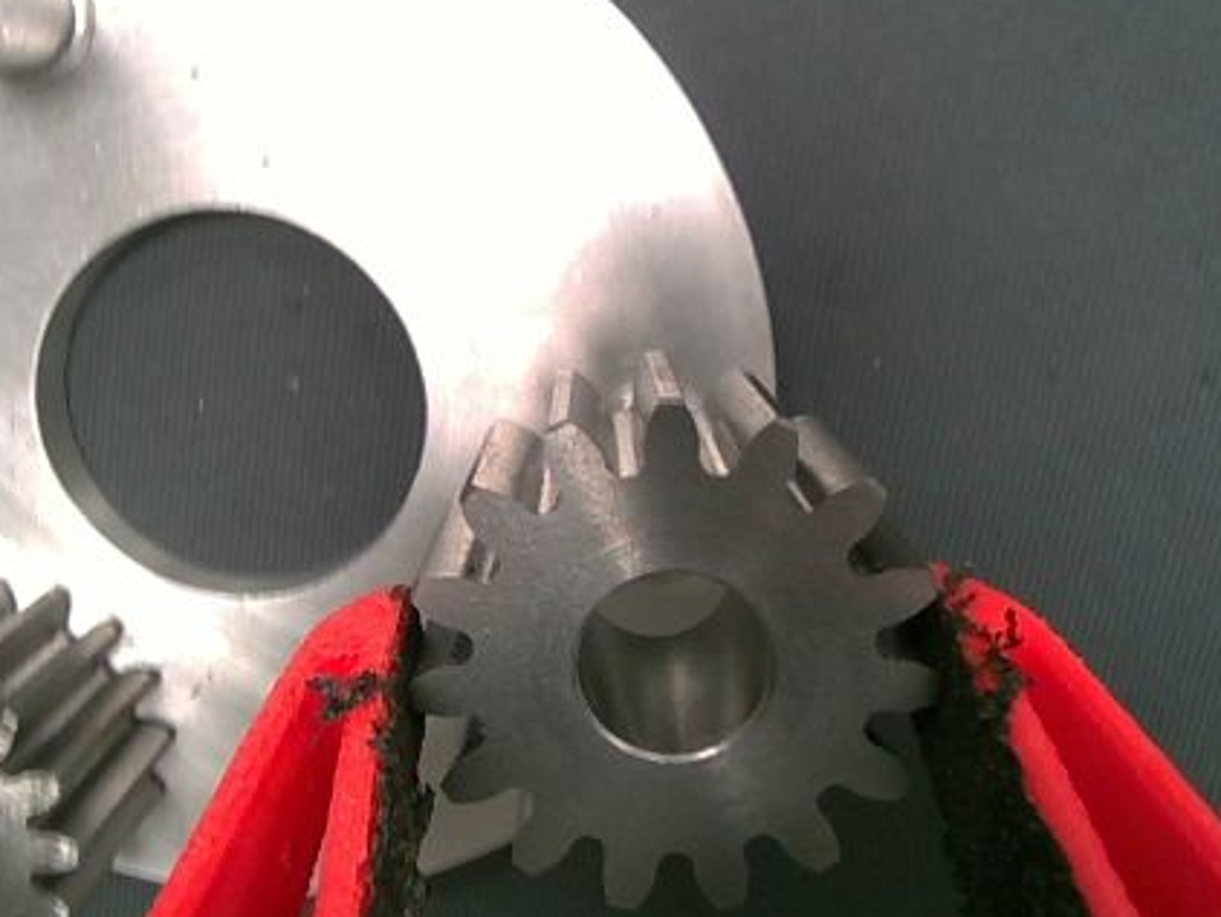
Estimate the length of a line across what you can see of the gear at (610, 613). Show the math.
True span ≈ 3.6 cm
Edges: (439, 549), (872, 713)
Span in pixels = sqrt((872 - 439)^2 + (713 - 549)^2) = 463 px
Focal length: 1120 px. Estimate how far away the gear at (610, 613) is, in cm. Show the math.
Depth = focal length * true span / span in pixels = 1120 * 3.6 / 463 = 8.7 cm
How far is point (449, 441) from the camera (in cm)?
13.9
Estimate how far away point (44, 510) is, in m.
0.14
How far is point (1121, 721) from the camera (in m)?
0.07
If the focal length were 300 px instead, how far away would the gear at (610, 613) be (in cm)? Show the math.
Depth = focal length * true span / span in pixels = 300 * 3.6 / 463 = 2.3 cm
